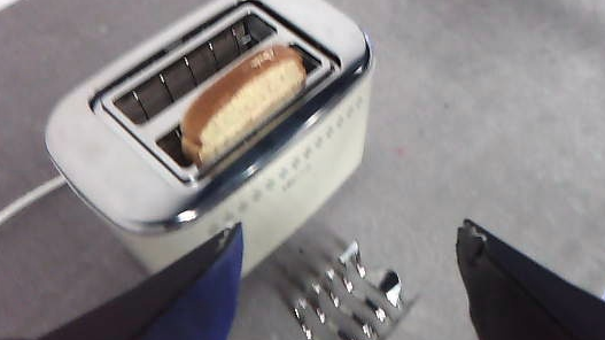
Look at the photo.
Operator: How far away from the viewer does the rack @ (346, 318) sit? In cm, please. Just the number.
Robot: 49.2
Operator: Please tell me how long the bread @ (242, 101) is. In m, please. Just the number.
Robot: 0.105
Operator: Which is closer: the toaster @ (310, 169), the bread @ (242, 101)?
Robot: bread
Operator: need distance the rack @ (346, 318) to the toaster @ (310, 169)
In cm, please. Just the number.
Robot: 15.4
